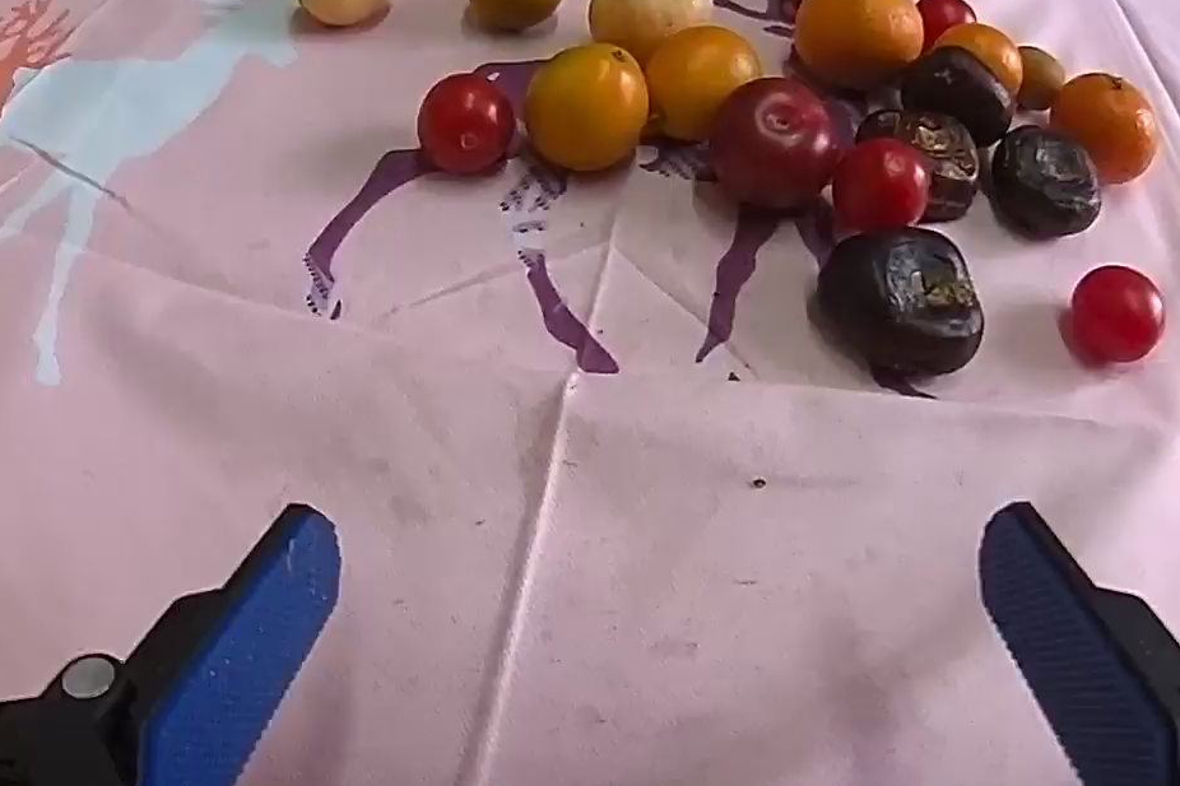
Can you tell me whether the big dark fruit at pixel (899, 298) or the red tomato at pixel (467, 114) is smaller in real life?
Answer:
the red tomato
Hey, in this wrist-cam shot, is the pink cloth at pixel (658, 775) down or up from the red tomato at pixel (467, 114)?
Answer:
down
Moving the pink cloth at pixel (658, 775) horizontally to reach the big dark fruit at pixel (899, 298): right or left?
Answer:
right
would the red tomato at pixel (467, 114) travel farther from the camera or closer to it on its way to the pink cloth at pixel (658, 775)?
Answer:
closer
Quick one: in the image, is the red tomato at pixel (467, 114) right of the pink cloth at pixel (658, 775) or left of it?
Answer:
left
Is the big dark fruit at pixel (899, 298) down or up from the red tomato at pixel (467, 114), going by the image?
Answer:
down
